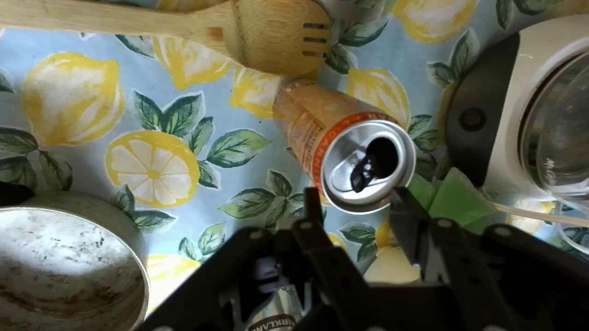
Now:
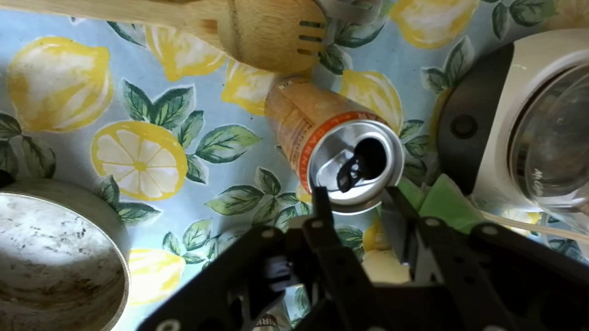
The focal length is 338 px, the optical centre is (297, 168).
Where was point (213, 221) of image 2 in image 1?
[227, 225]
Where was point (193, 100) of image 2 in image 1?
[202, 107]
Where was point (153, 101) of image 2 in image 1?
[163, 110]
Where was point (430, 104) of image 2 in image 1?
[437, 98]
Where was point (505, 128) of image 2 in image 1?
[514, 119]
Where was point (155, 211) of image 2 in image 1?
[170, 218]
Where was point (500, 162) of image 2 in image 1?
[511, 153]
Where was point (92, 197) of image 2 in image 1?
[109, 207]
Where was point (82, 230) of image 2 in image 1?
[100, 239]
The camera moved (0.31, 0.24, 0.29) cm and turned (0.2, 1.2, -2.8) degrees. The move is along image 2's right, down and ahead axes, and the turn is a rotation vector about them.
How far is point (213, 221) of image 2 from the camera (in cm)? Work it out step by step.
Match in image 1: (227, 225)
Lens distortion: small
Without the rotation = (227, 225) rotated by (-0.2, -1.2, 2.8) degrees = (217, 223)
Shift in x = 217 − 213 = 4 px, too small to triangulate
Depth by eye ≈ 34.0 cm
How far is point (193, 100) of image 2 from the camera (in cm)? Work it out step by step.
Match in image 1: (202, 107)
Lens distortion: small
Without the rotation = (202, 107) rotated by (-0.2, -1.2, 2.8) degrees = (197, 103)
Shift in x = 197 − 193 = 4 px, too small to triangulate
Depth by eye ≈ 29.0 cm
